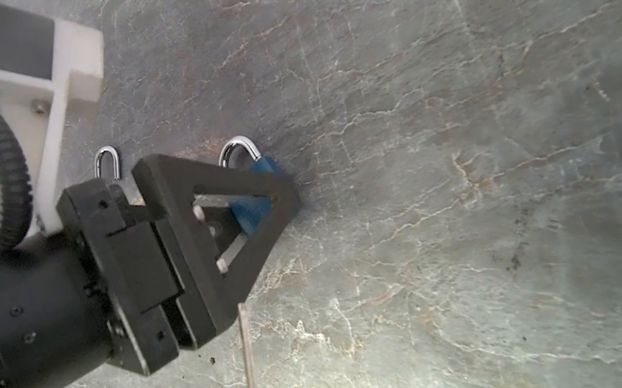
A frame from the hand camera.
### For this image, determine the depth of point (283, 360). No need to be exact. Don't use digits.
Twenty-three centimetres

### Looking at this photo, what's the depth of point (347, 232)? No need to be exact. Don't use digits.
Twenty-two centimetres

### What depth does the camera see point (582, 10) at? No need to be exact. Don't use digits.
Seventeen centimetres

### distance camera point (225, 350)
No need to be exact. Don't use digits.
Twenty-five centimetres

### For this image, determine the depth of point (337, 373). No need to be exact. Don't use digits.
Twenty-one centimetres

